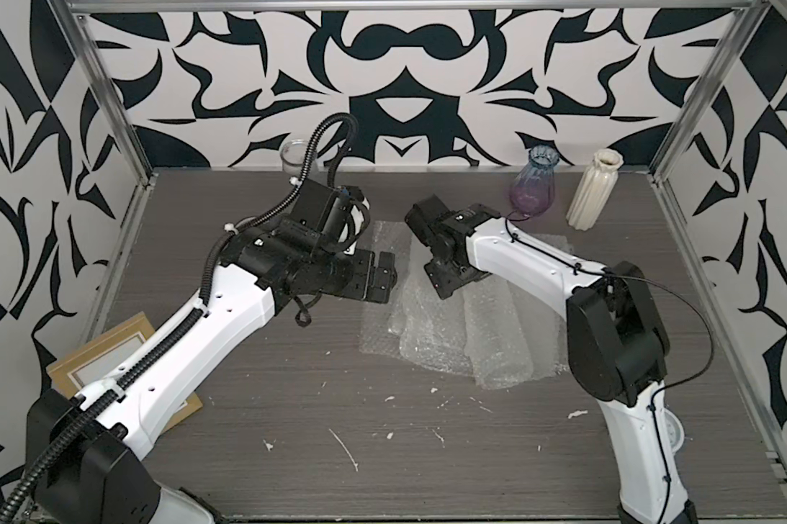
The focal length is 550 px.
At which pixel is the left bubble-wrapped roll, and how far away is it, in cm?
(492, 349), 86.5 cm
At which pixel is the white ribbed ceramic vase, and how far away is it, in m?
(598, 183), 1.018 m
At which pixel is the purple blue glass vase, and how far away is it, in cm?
(536, 183), 107.3 cm
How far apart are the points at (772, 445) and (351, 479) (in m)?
0.70
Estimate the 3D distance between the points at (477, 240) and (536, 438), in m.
0.38
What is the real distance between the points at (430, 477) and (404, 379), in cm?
16.0
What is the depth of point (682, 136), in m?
1.17
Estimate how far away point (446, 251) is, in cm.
73.4
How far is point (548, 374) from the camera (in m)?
0.89
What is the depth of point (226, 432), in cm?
87.0
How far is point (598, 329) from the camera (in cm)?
55.3
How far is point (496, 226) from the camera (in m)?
0.71
